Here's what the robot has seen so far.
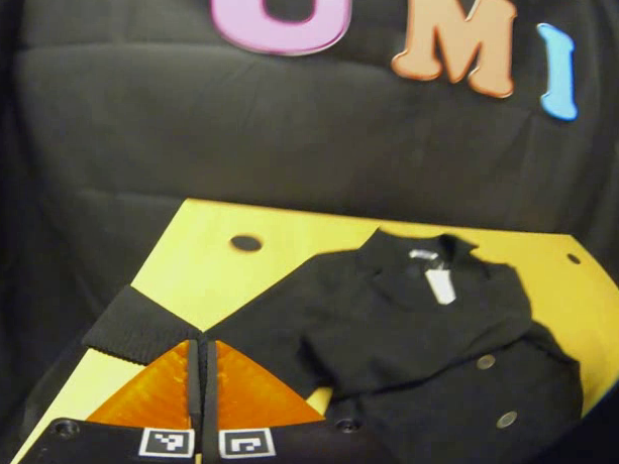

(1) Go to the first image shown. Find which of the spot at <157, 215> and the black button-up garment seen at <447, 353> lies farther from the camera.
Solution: The spot at <157, 215>.
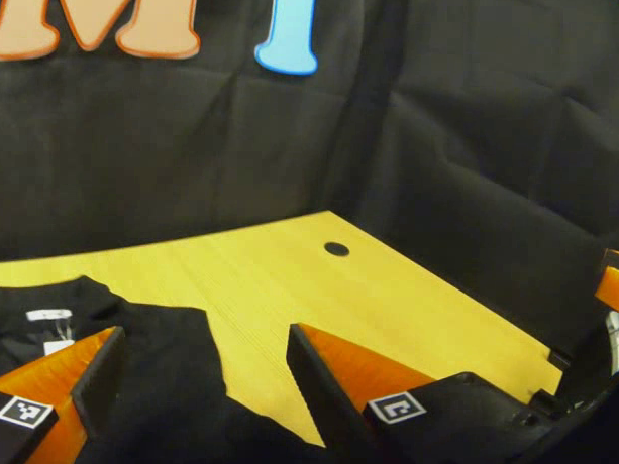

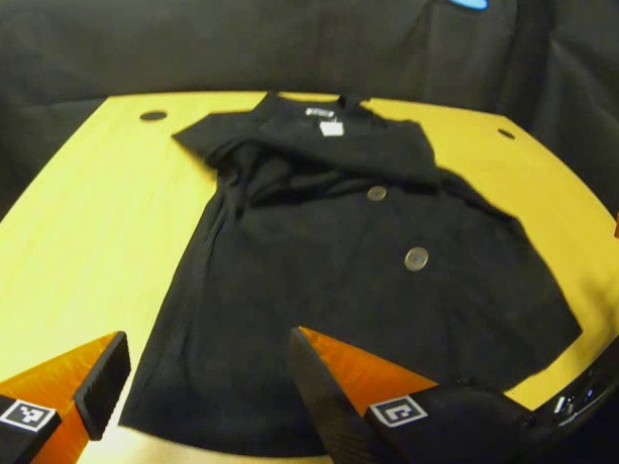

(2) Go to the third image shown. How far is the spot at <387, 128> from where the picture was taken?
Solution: 17.6 inches.
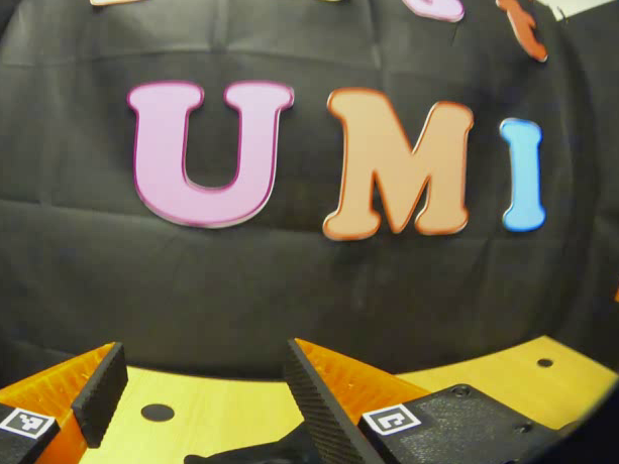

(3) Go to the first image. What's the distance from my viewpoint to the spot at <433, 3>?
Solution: 17.4 inches.
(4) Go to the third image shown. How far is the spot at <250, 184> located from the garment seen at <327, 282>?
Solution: 5.4 inches.
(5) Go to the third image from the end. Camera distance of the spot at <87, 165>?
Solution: 14.0 inches.
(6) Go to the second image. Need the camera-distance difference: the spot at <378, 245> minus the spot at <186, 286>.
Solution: 9.6 inches.
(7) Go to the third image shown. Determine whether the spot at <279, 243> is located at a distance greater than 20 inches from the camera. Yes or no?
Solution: No.
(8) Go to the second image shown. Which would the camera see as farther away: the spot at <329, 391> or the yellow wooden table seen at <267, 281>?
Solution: The yellow wooden table seen at <267, 281>.
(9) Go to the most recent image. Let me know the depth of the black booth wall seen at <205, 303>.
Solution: 20.4 inches.
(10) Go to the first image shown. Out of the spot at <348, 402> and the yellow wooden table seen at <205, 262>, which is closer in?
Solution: The spot at <348, 402>.
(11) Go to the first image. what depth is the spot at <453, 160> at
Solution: 25.5 inches.
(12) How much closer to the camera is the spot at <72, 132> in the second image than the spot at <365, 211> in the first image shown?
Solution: 14.5 inches.
